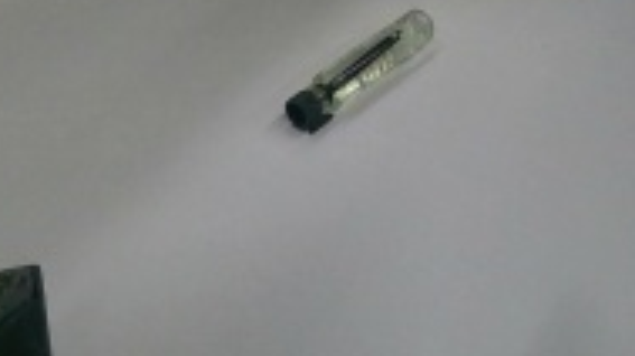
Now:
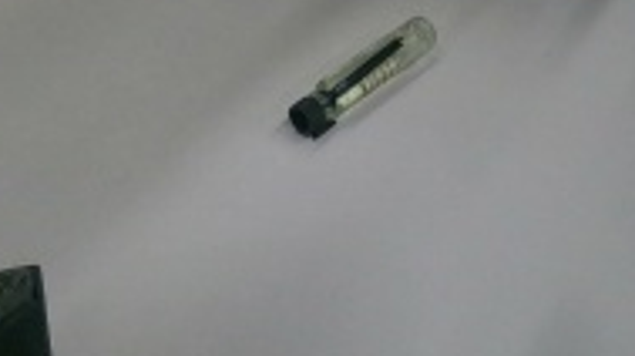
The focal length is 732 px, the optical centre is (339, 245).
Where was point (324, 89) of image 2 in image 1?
[321, 82]
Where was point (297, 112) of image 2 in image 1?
[293, 106]
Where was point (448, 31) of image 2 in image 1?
[444, 25]
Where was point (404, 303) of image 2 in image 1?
[403, 300]
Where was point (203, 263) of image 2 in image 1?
[199, 260]
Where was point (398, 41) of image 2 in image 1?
[395, 35]
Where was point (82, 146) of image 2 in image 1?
[77, 141]
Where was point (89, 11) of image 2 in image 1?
[83, 5]
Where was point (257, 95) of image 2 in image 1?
[253, 90]
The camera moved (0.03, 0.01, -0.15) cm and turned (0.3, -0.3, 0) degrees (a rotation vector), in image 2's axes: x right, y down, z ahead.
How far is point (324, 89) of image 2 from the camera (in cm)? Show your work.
Same point in image 1: (321, 82)
Lens distortion: small
Without the rotation = (321, 82) rotated by (-0.3, 0.3, 0) degrees = (325, 86)
Shift in y = 86 - 89 = -3 px, too small to triangulate
Depth ≈ 18.4 cm
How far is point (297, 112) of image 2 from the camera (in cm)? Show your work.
Same point in image 1: (293, 106)
Lens distortion: small
Without the rotation = (293, 106) rotated by (-0.3, 0.3, 0) degrees = (297, 110)
Shift in y = 110 - 112 = -2 px, too small to triangulate
Depth ≈ 18.0 cm
